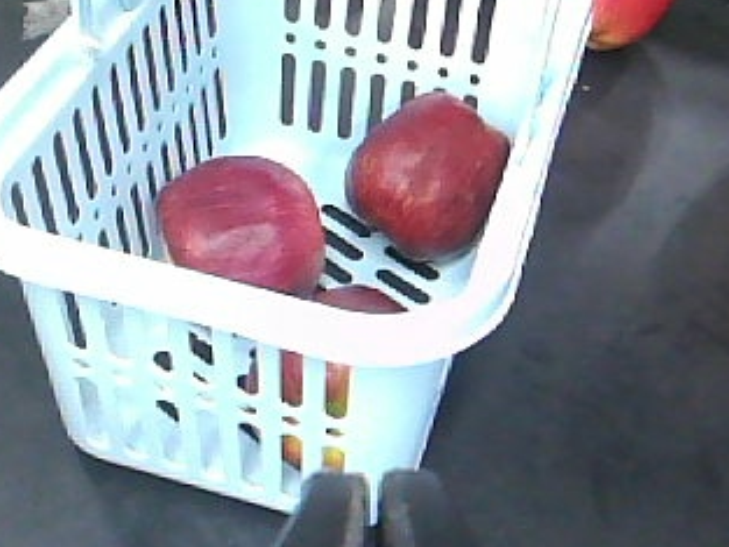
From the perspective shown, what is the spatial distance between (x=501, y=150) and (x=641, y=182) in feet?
0.44

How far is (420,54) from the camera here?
578mm

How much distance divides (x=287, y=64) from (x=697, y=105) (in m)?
0.26

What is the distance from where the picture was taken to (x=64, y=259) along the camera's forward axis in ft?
1.19

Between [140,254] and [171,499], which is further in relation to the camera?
[140,254]

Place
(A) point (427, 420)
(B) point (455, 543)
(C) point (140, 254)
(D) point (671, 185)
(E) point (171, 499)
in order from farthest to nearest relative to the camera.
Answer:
(D) point (671, 185), (C) point (140, 254), (E) point (171, 499), (A) point (427, 420), (B) point (455, 543)

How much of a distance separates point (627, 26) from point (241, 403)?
16.11 inches

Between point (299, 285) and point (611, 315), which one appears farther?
point (611, 315)

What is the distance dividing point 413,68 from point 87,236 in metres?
0.20

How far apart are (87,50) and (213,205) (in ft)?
0.29

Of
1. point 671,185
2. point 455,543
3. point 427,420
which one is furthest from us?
point 671,185

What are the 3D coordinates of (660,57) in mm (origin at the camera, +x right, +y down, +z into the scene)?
(193, -141, 751)

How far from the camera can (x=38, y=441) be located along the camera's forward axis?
49.4 cm

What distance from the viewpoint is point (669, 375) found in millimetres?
549

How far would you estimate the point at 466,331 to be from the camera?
364 mm

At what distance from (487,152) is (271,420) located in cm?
19.4

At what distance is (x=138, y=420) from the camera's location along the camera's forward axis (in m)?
0.46

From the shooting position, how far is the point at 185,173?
52.1 cm

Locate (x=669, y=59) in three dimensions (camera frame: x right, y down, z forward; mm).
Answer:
(199, -140, 750)

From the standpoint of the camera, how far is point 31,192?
431mm

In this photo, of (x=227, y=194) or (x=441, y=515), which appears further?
(x=227, y=194)

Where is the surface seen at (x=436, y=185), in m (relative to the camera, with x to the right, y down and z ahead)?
(0.034, -0.041, 0.540)

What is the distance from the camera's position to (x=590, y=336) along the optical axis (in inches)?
22.20
